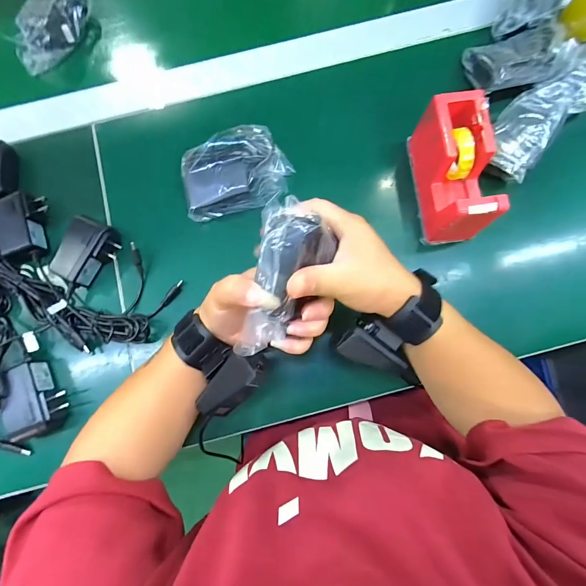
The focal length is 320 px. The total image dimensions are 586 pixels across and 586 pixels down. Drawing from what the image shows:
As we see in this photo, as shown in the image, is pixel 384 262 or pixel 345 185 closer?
pixel 384 262

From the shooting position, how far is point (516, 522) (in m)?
0.197

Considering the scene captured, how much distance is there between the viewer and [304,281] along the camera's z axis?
216 millimetres

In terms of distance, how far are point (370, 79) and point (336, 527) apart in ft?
1.562

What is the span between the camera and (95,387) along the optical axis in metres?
0.360

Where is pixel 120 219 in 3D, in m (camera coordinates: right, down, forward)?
(-0.209, -0.089, 0.393)

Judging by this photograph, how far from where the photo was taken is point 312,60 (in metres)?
0.418

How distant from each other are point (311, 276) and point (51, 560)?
0.799ft

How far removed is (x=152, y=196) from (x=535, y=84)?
47.8 centimetres

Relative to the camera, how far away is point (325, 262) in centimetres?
23.6

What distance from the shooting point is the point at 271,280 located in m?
0.228

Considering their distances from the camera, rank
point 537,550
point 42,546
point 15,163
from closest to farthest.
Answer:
1. point 537,550
2. point 42,546
3. point 15,163

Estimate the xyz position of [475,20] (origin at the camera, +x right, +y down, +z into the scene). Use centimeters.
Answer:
(23.1, -34.4, 41.0)

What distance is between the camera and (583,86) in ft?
1.186

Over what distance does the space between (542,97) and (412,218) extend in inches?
7.25

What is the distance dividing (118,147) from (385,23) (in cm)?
38.4

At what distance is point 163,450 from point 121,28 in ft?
2.661

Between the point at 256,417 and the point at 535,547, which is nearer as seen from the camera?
the point at 535,547

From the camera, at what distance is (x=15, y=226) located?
352 mm

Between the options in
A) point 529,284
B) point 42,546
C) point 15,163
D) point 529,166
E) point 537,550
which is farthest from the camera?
point 529,284

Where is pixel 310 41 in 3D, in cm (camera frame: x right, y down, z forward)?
(2.2, -32.6, 42.2)

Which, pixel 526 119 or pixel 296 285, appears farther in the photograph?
pixel 526 119

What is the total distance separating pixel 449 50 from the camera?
399 millimetres
